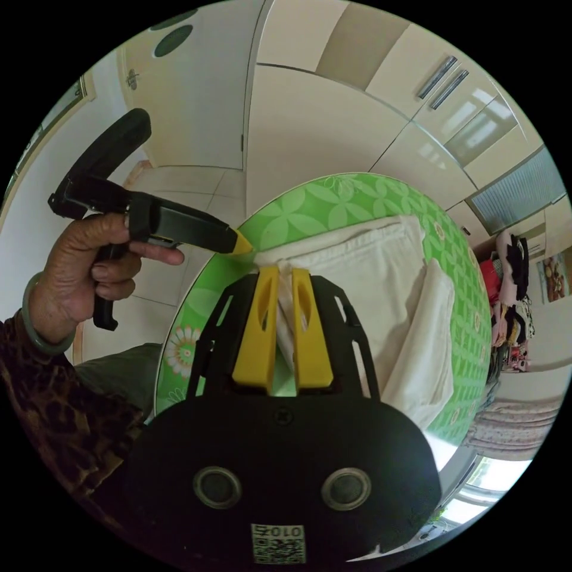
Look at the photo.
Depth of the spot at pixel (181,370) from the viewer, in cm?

15.7 cm

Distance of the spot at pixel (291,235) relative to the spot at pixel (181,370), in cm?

21.3 cm

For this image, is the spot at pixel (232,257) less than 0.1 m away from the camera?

No

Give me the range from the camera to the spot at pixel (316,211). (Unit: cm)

22.4 cm

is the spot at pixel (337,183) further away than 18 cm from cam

Yes

